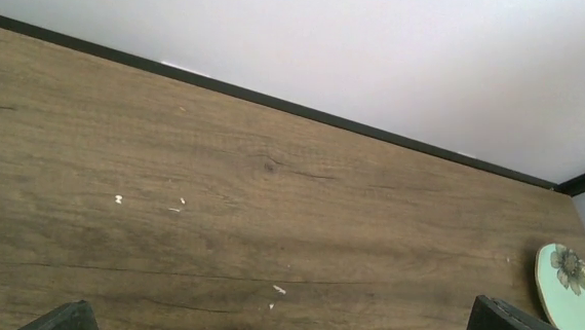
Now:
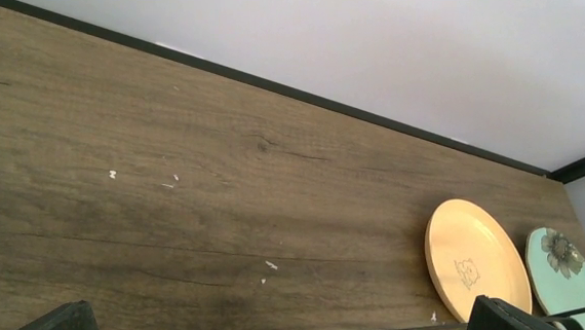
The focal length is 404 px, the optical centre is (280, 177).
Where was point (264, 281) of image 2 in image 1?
[272, 306]
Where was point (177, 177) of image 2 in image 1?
[183, 200]
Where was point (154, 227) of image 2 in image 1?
[161, 253]
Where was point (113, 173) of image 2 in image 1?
[119, 198]
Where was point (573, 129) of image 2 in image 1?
[581, 142]
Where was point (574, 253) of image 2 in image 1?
[584, 269]
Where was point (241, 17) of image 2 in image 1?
[248, 37]
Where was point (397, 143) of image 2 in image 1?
[404, 159]
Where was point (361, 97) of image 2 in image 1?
[368, 113]
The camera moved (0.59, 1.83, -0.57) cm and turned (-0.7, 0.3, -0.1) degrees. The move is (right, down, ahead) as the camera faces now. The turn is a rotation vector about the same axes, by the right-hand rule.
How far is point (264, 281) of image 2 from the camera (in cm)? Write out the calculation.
Same point in image 1: (272, 306)
Lens distortion: small
With the camera's turn undone = (272, 306) rotated by (0.7, -0.3, 0.1) degrees = (270, 301)
Disparity in y = 301 - 281 = 20 px
Pixels from centre = 301 - 177 = 124 px
Depth = (focal length * move down - pixels from centre * move ahead) / disparity = (404 * 1.83 - 124 * (-0.57)) / 20 = (739.32 - (-70.68)) / 20 = 810 / 20 = 40.5 cm
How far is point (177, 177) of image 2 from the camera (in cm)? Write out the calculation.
Same point in image 1: (183, 200)
Lens distortion: small
With the camera's turn undone = (183, 200) rotated by (0.7, -0.3, 0.1) degrees = (181, 195)
Disparity in y = 195 - 177 = 18 px
Pixels from centre = 195 - 177 = 18 px
Depth = (focal length * move down - pixels from centre * move ahead) / disparity = (404 * 1.83 - 18 * (-0.57)) / 18 = (739.32 - (-10.26)) / 18 = 749.58 / 18 = 41.6 cm
